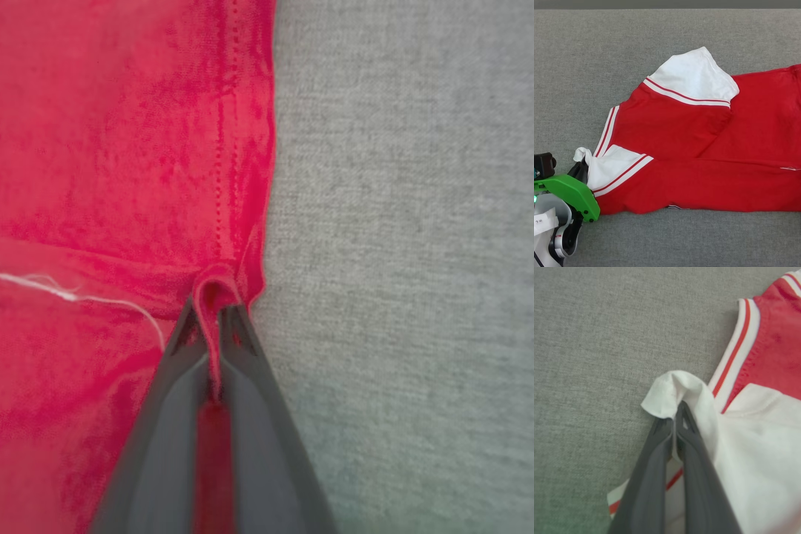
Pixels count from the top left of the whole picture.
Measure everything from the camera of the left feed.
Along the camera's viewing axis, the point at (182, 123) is 10 cm out.
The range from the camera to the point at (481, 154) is 10 cm.
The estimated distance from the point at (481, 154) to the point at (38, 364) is 13 cm.
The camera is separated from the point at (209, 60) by 11 cm.
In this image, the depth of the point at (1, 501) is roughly 9 cm.
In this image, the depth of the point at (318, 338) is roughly 9 cm.
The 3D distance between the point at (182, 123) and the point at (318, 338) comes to 7 cm.
